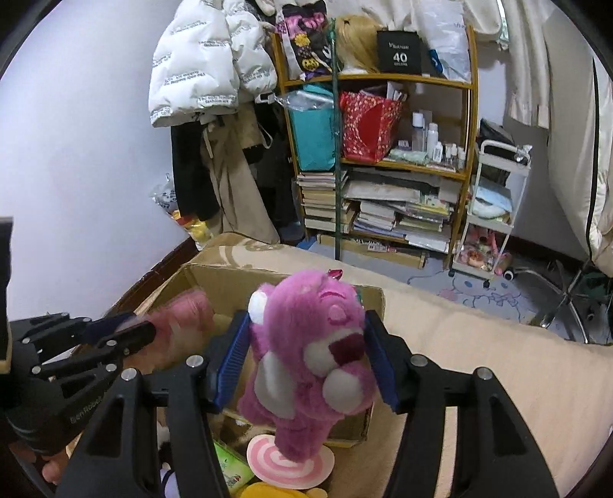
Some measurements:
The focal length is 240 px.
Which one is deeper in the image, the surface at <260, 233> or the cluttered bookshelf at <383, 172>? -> The surface at <260, 233>
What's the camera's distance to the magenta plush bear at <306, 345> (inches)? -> 3.6 in
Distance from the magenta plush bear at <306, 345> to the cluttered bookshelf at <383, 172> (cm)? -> 87.8 cm
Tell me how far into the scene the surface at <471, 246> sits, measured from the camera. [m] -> 0.847 m
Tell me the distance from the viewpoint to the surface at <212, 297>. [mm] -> 318 mm
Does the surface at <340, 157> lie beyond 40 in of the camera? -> No
